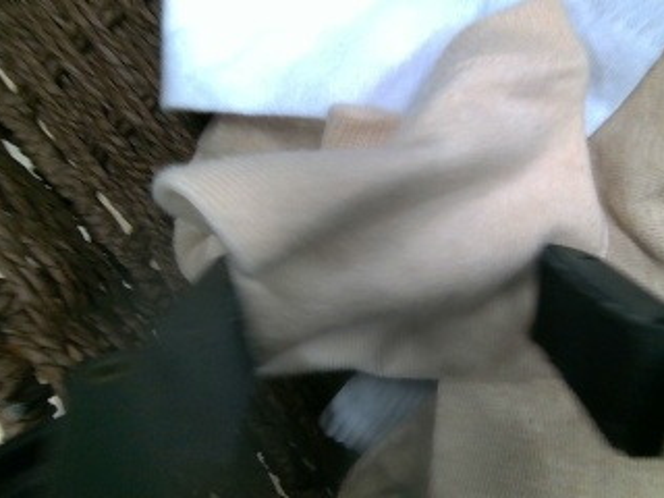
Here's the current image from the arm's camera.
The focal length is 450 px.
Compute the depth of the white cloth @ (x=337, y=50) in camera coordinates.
112 millimeters.
